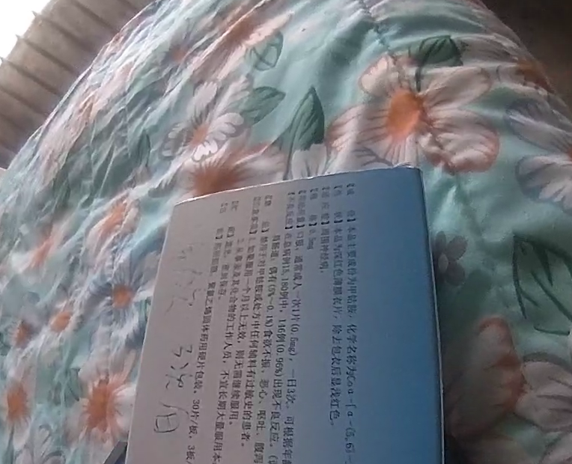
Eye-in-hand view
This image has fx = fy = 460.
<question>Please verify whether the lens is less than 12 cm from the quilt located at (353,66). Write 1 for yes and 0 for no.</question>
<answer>0</answer>
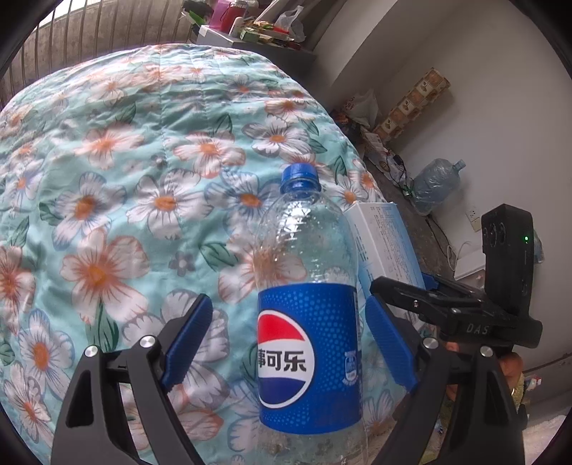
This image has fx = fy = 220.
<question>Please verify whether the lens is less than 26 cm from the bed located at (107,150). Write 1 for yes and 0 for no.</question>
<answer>1</answer>
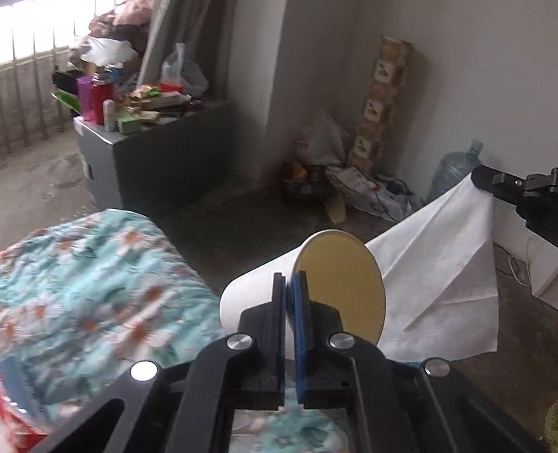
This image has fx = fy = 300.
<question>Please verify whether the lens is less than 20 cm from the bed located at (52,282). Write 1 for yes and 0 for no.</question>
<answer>0</answer>
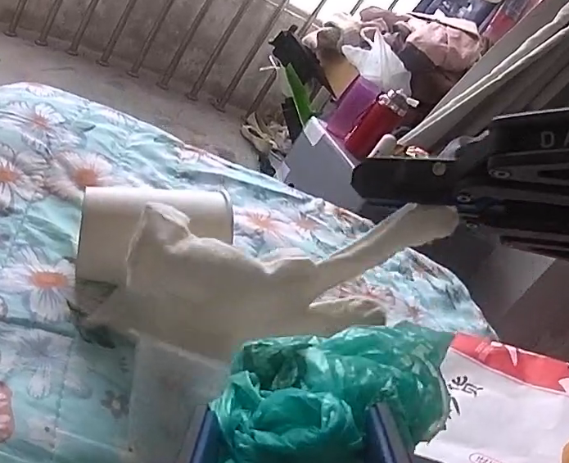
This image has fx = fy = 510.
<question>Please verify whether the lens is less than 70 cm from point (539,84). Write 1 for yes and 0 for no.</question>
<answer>0</answer>
